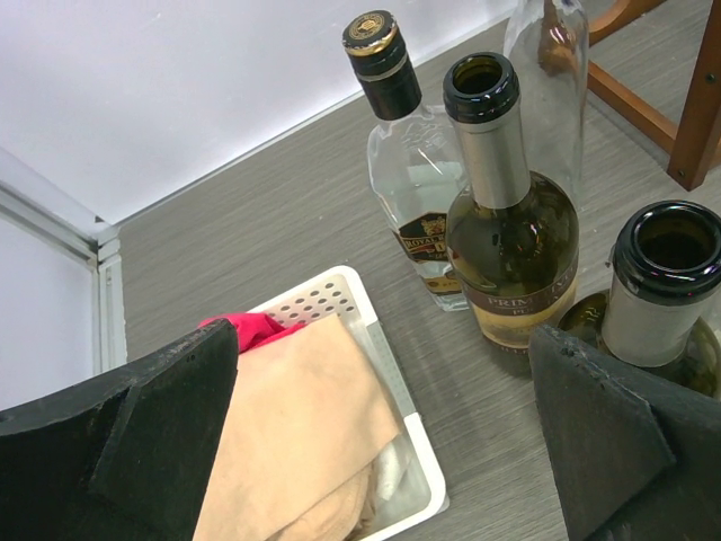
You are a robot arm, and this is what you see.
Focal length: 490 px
Input: Compute the depth of the spot at (11, 367) in camera coordinates. (in centimetres)
Output: 52.8
Input: Compute the depth of the spot at (193, 357) in camera coordinates. (in centimetres)
Output: 11.9
Input: Compute the depth of the spot at (171, 163) in camera coordinates. (in centimetres)
Output: 67.1
Input: Compute the depth of the spot at (175, 253) in camera coordinates. (in centimetres)
Output: 63.1
Input: Compute the depth of the spot at (165, 211) in camera coordinates. (in centimetres)
Output: 67.7
